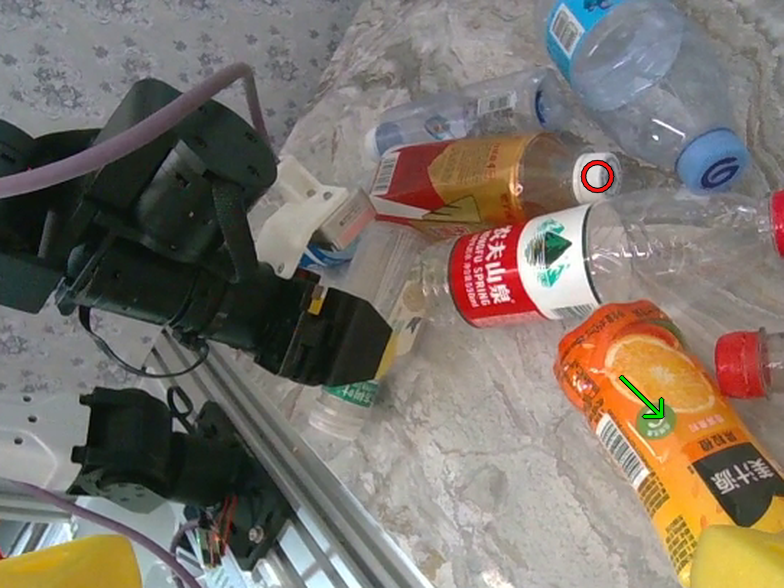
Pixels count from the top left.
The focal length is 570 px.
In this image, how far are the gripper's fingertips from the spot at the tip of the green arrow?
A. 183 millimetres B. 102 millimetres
A.

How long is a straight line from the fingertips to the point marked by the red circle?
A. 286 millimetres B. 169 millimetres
A.

